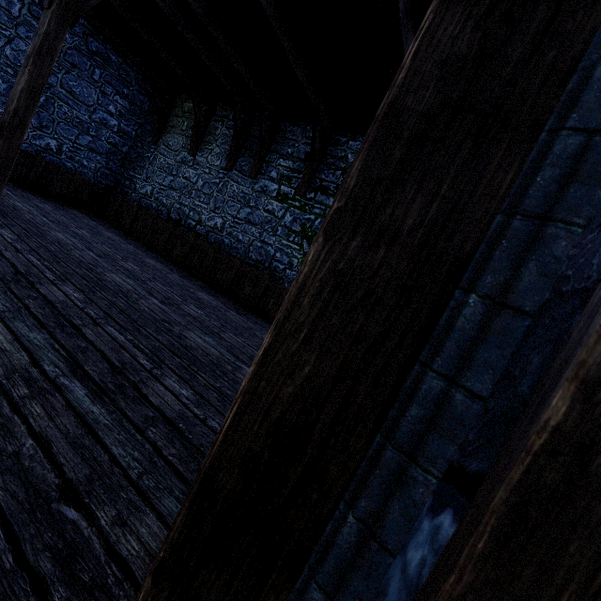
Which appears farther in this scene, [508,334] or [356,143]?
[356,143]

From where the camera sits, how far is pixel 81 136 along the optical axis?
9531 mm

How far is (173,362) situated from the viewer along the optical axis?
3.08 metres

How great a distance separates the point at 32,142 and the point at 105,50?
355cm

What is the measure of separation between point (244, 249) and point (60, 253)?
4290 mm

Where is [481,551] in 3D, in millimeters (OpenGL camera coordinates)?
(277, -385, -460)

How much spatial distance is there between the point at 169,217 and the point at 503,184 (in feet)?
34.3

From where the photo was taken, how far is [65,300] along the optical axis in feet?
10.6

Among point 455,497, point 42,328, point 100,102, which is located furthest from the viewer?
point 100,102

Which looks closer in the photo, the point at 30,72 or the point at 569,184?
the point at 569,184

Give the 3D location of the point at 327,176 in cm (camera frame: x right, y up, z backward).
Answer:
(67, 313, -756)

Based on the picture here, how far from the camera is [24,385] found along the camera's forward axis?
1.87 metres

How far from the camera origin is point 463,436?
1.80ft

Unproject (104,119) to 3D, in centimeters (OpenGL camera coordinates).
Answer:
(-640, 591, -983)

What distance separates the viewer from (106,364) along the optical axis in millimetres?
2480

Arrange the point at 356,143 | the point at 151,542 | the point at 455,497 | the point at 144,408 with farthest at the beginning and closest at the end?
the point at 356,143
the point at 144,408
the point at 151,542
the point at 455,497

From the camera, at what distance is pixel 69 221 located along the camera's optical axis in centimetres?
742

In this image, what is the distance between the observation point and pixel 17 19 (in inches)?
295

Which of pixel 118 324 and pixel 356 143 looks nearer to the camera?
pixel 118 324

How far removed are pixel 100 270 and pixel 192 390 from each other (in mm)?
3298

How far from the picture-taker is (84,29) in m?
8.53

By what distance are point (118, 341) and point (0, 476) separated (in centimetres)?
175

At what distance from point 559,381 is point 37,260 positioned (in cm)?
523
